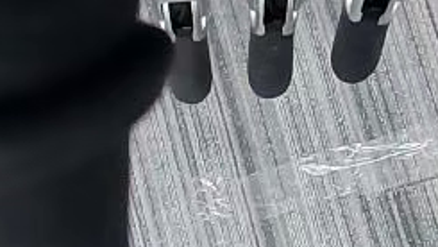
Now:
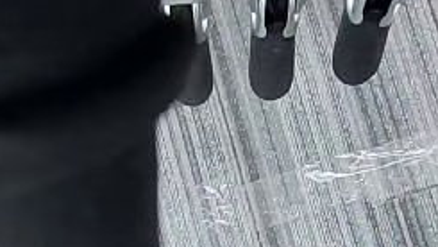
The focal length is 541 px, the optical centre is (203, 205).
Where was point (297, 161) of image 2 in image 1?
[293, 155]
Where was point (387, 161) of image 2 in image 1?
[381, 155]
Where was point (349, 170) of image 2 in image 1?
[344, 164]
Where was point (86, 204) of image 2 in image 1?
on the gripper
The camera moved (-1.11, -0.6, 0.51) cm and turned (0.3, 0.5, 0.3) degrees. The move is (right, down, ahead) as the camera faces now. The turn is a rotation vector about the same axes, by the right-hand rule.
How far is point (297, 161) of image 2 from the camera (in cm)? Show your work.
Match in image 1: (293, 155)
Lens distortion: small
With the camera's turn undone = (293, 155) rotated by (-0.3, -0.5, -0.3) degrees = (288, 157)
Shift in x = 288 − 297 = -9 px, too small to triangulate
Estimated depth ≈ 62.8 cm
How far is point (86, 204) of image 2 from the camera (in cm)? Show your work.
Match in image 1: it moves with the camera, so can't triangulate
Estimated depth ≈ 5.1 cm
